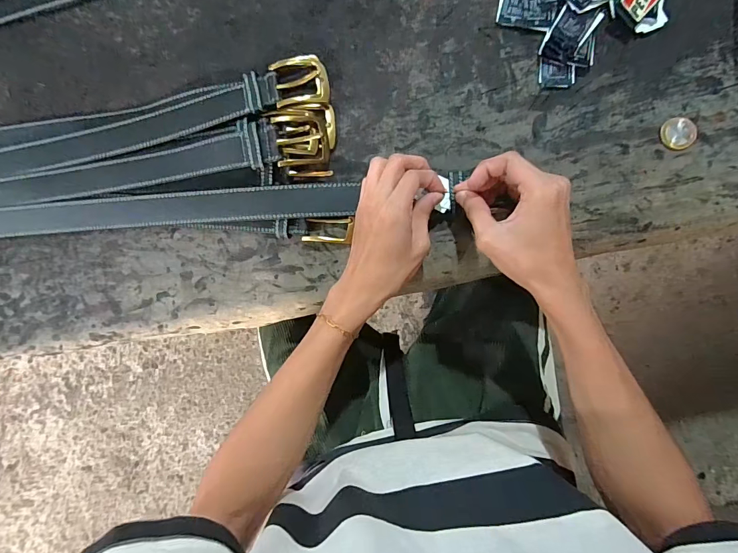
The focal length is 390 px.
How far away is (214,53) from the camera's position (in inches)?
16.55

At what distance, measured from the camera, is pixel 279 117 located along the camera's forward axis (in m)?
0.385

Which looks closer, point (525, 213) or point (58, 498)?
point (525, 213)

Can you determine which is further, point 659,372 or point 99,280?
point 659,372

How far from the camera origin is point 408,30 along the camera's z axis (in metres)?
0.390

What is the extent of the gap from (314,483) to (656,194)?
0.430 meters

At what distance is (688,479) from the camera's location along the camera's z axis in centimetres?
30.1

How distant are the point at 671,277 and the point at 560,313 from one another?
1.028m

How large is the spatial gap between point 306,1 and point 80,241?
0.357 m

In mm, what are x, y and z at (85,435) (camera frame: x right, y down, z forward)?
(-918, 517, 1284)

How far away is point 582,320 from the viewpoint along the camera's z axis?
30.7cm

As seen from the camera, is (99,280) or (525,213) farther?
(99,280)

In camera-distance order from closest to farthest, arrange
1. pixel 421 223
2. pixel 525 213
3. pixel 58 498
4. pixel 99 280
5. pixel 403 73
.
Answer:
pixel 525 213
pixel 421 223
pixel 403 73
pixel 99 280
pixel 58 498

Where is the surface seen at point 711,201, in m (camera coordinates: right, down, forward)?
(0.308, -0.067, 0.348)

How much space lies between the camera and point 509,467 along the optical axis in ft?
1.143

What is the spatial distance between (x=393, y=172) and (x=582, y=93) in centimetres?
20.2

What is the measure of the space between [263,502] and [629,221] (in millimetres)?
414

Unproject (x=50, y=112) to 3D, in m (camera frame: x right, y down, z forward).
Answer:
(-0.360, -0.186, 0.443)

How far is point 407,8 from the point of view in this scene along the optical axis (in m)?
0.391

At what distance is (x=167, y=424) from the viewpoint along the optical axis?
1241 millimetres

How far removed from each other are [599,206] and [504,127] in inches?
4.58

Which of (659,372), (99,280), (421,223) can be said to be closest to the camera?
(421,223)

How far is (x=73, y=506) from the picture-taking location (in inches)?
50.18
